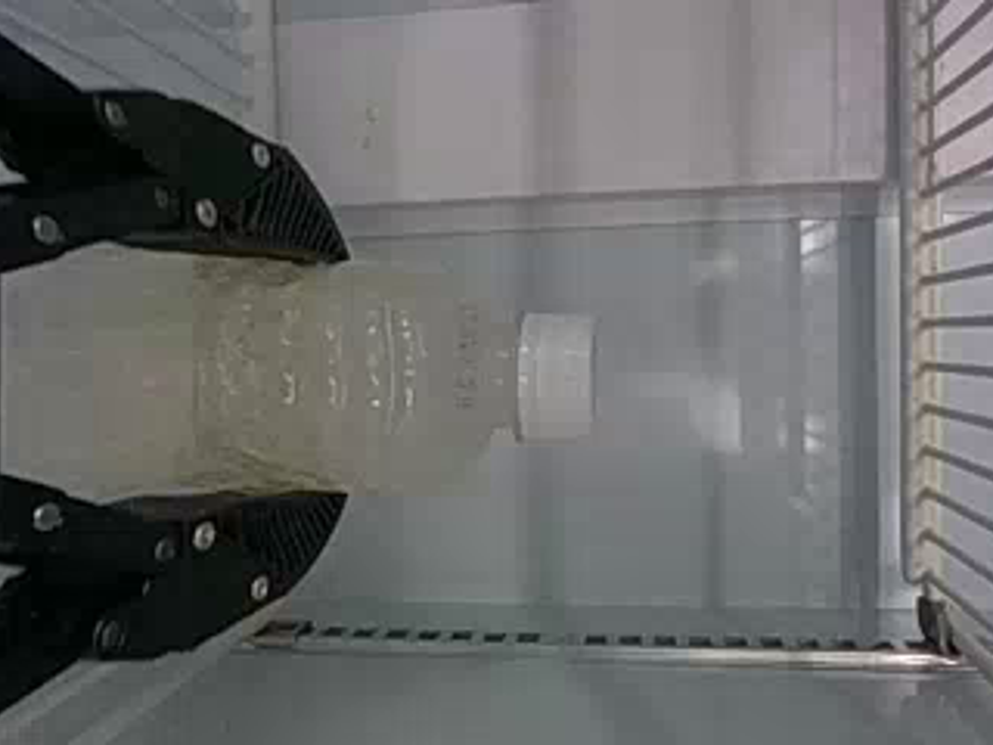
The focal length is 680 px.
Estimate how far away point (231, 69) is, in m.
0.303
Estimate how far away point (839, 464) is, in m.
0.306
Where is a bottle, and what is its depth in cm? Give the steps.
Pixel: (321, 377)
Opposite edges: (90, 379), (590, 374)
Span in pixels = √((590 - 90)² + (379 - 374)²) = 500 px
Actual span ≈ 10.7 cm
Depth = focal length × actual span / span in pixels = 680 × 10.7 / 500 = 14.6 cm
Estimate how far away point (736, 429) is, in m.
0.310
